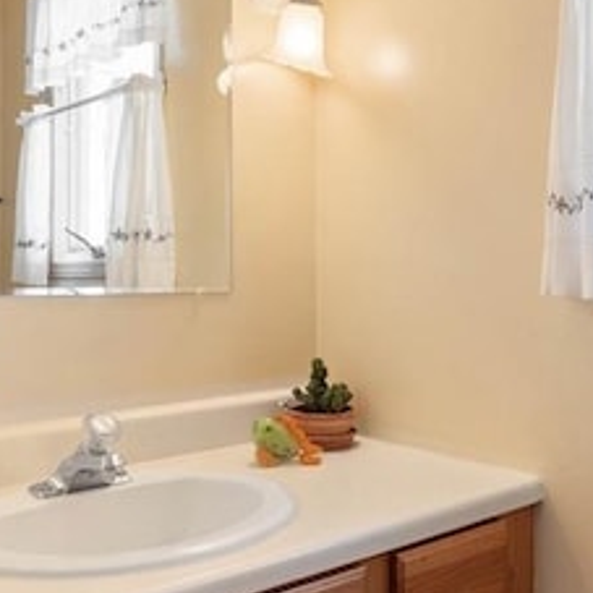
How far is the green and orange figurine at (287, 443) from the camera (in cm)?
156.7
